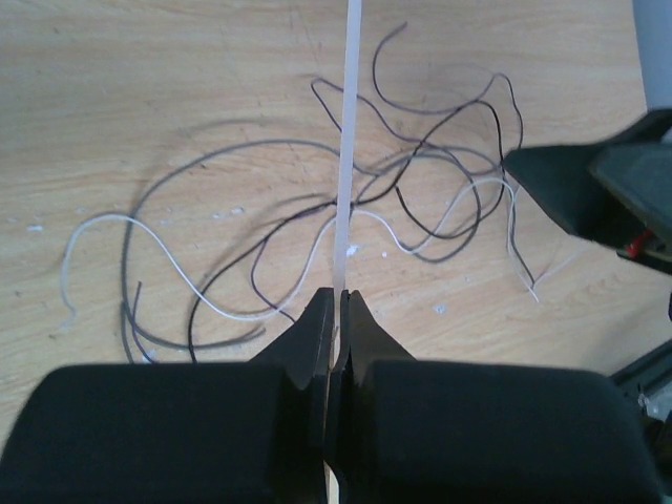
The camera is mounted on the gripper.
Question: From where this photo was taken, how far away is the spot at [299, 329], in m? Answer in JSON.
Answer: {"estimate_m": 0.101}

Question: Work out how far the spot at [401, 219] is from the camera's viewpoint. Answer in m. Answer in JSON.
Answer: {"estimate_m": 0.392}

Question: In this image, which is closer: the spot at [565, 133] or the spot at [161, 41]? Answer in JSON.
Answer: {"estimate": "spot at [161, 41]"}

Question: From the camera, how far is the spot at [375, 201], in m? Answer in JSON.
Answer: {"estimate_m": 0.379}

